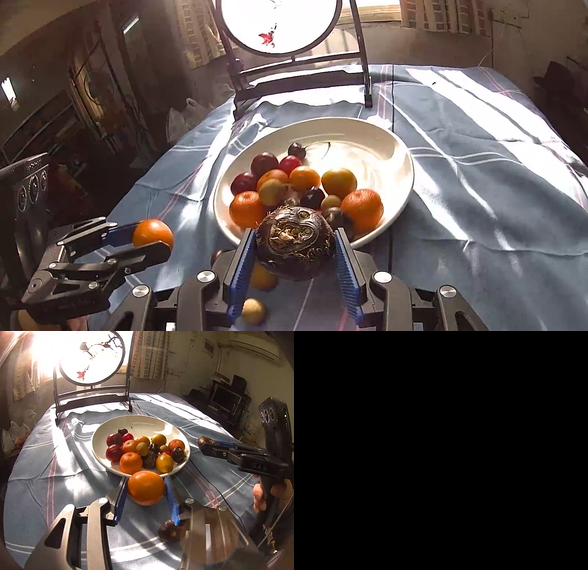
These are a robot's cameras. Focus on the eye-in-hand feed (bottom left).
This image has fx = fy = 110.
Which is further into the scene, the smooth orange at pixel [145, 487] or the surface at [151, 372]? surface at [151, 372]
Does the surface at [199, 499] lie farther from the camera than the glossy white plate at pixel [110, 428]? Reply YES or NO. NO
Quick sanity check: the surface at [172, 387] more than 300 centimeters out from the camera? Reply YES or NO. NO
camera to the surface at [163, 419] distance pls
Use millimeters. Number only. 477
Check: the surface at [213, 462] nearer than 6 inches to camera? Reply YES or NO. NO
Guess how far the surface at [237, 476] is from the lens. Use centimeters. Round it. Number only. 27
